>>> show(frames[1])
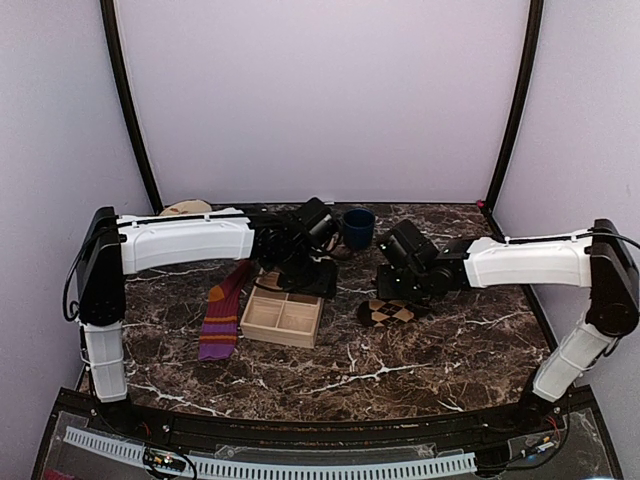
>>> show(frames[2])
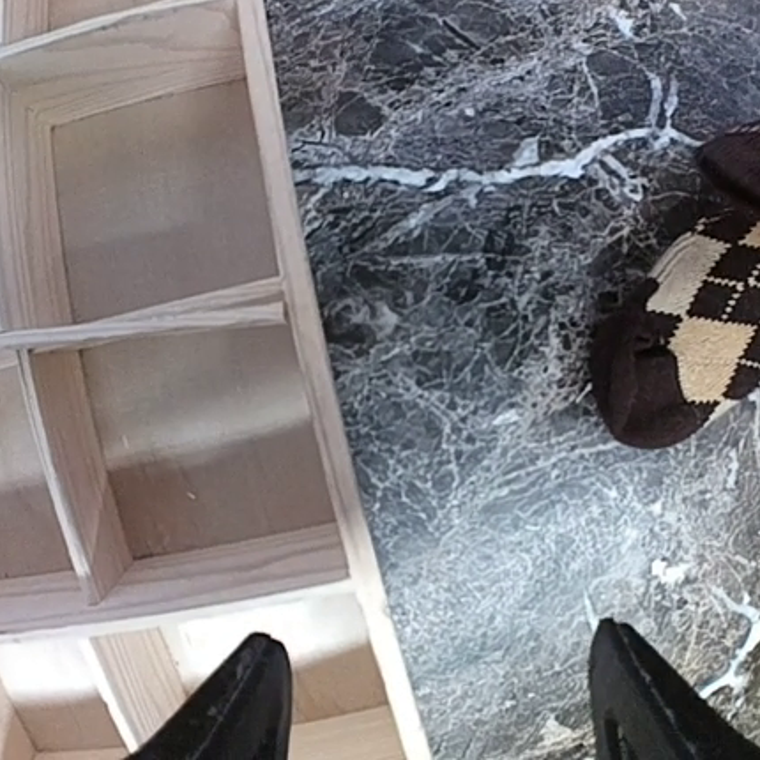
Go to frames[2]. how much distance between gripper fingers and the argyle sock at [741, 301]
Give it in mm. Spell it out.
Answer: one hundred eighty-one millimetres
